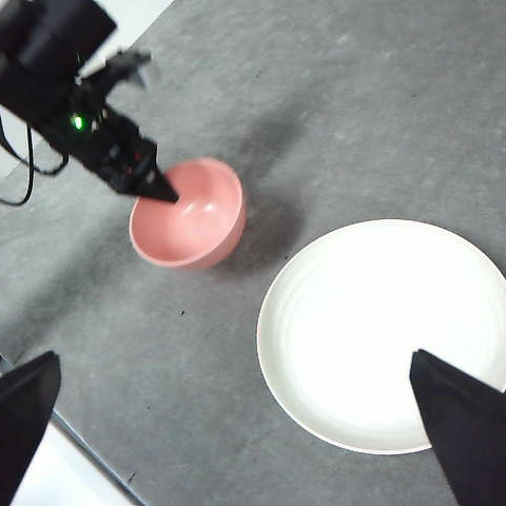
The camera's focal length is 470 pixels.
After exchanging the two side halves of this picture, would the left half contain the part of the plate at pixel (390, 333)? Yes
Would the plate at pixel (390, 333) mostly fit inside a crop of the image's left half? No
